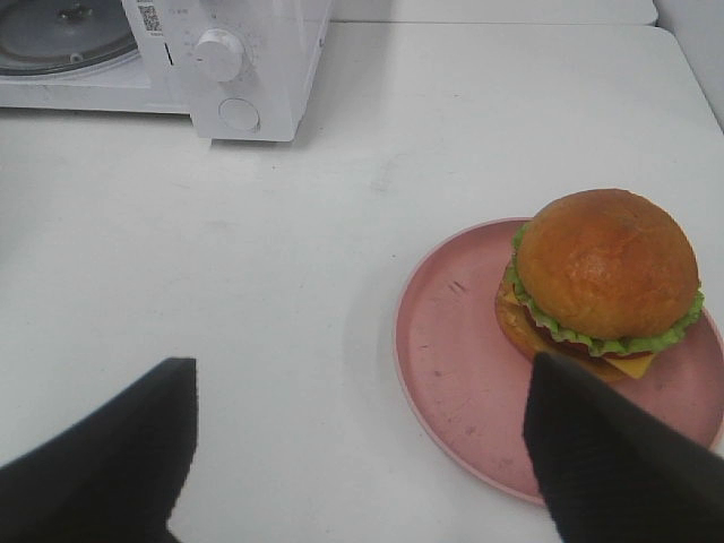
From the camera's point of view, is the burger at (603,277) more than 590 millimetres away? Return a boolean.
False
dist the spot at (390,200) to the pink plate at (454,362) in mm? Answer in a sentence.
A string stretched from the spot at (390,200) to the pink plate at (454,362) would measure 164 millimetres.
which is deeper the pink plate at (454,362) or the spot at (572,225)
Answer in a sentence.
Of the pink plate at (454,362) and the spot at (572,225), the more distant from the viewpoint is the pink plate at (454,362).
The spot at (571,472) — depth in mm? Answer in a sentence.
From the lens, the spot at (571,472) is about 100 millimetres away.
How far away from the viewer does the spot at (390,200) sit in mm? Answer in a sentence.
The camera is separated from the spot at (390,200) by 494 millimetres.
Estimate how far from the lens the spot at (545,217) is. I need it in mm. Answer in a sentence.
The spot at (545,217) has a depth from the camera of 348 millimetres.
What depth would a depth sensor at the camera report for the spot at (44,259) in mm? Answer in a sentence.
The picture puts the spot at (44,259) at a depth of 467 millimetres.
How far is the spot at (240,454) from where the picture was taken in mm? Answer in a sentence.
The camera sees the spot at (240,454) at a depth of 360 millimetres.
